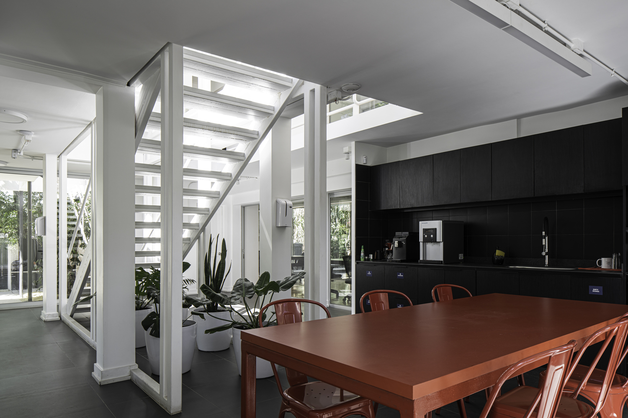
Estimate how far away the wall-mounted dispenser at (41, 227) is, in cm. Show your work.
Endpoints: (40, 216), (40, 236)
True size ≈ 29.6 cm
Size in pixels = 236 - 216 = 20 px
Focal length ≈ 420 px
Depth = focal length · true size / size in pixels = 420 · 29.6 / 20 = 621.6 cm
